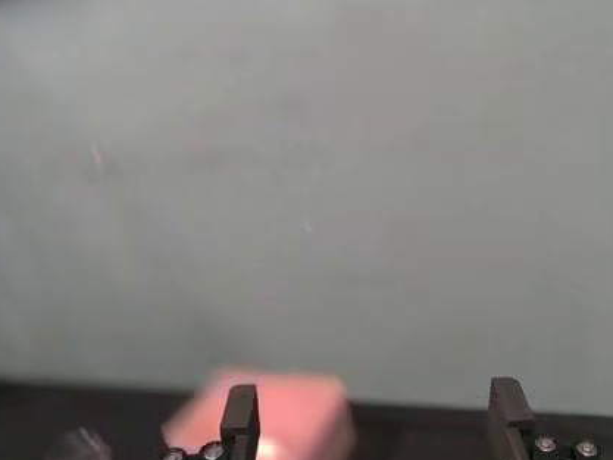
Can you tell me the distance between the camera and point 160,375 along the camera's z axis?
1083 millimetres

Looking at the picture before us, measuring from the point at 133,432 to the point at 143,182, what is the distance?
0.422 metres

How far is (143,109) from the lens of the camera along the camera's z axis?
32.59 inches

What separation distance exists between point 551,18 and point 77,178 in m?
0.736

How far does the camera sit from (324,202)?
30.36 inches

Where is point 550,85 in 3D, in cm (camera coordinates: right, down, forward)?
(25.9, -15.3, 59.1)

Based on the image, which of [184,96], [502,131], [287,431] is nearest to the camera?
[287,431]

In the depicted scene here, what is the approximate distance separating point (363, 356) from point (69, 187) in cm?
54.2

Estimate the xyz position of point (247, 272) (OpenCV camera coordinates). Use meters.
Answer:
(-0.087, 0.063, 0.882)

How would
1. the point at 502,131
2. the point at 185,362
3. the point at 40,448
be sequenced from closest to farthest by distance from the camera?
1. the point at 40,448
2. the point at 502,131
3. the point at 185,362

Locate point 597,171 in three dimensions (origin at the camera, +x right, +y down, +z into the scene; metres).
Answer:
(0.317, -0.064, 0.609)

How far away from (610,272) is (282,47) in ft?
1.543

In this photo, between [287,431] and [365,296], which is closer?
[287,431]

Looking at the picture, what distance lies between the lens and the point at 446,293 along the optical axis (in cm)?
75.5

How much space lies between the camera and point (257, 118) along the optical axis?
0.757 metres

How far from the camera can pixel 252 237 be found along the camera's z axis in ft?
2.785

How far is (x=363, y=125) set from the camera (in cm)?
70.0

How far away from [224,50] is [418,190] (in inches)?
11.95

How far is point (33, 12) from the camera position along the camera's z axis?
83.4 cm

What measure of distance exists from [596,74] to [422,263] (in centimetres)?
31.0

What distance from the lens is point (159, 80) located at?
0.795 metres

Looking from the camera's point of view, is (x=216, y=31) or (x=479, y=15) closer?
(x=479, y=15)

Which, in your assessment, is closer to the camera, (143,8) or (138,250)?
(143,8)
